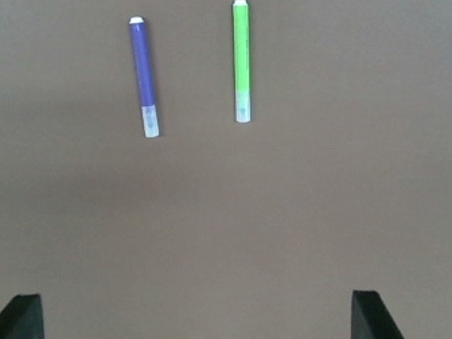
Query: Which way, and how far, should the hand shift sideways to be centered on the purple pen located at (137, 24)? Say it as you would aloud.
Result: Left: nine centimetres.
Query: Please tell me the depth of the green pen located at (238, 8) as seen from the camera. Say it as you would aloud.
Result: Fifty-five centimetres.
Query: What left-right and up-down translation of the end effector aligns it with the green pen located at (238, 8), leaving depth alone? Say it as you would aloud.
Result: Right: two centimetres, up: thirteen centimetres.
Query: In this wrist-cam shot, should you move up or down to point straight at the purple pen located at (137, 24)?
Result: Up.
